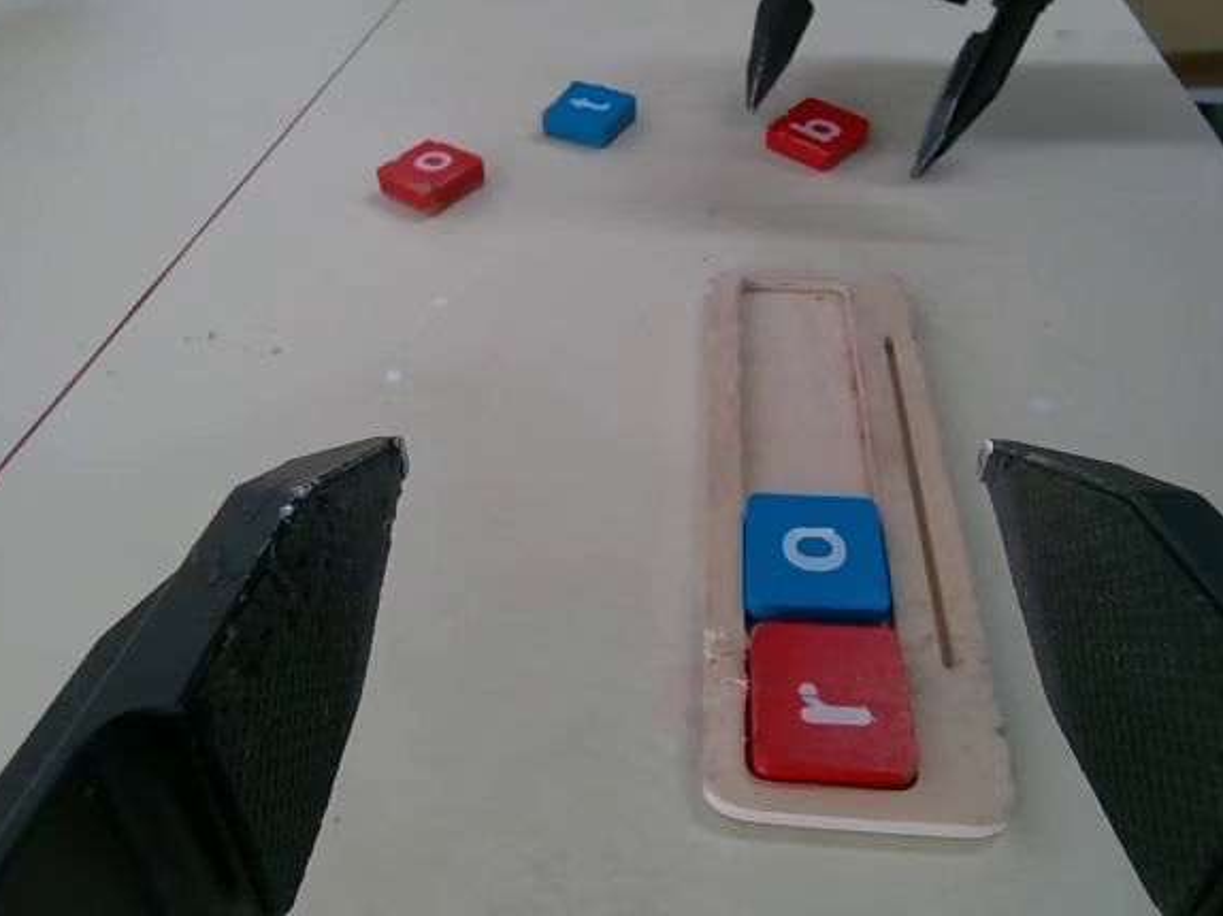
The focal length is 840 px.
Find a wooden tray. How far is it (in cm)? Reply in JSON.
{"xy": [819, 399], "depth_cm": 23.1}
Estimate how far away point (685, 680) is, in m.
0.18
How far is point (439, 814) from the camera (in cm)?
16.1
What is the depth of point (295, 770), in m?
0.07
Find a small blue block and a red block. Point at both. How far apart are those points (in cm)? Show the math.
Small blue block: at (814, 559), depth ≈ 18.9 cm
Red block: at (827, 682), depth ≈ 16.9 cm
Offset in the image plane ≈ 2.2 cm
Depth offset = 18.9 - 16.9 = 2.0 cm
Straight-line distance = √(offset in the image plane² + depth offset²) = √(2.2² + 2.0²) = 3.0 cm
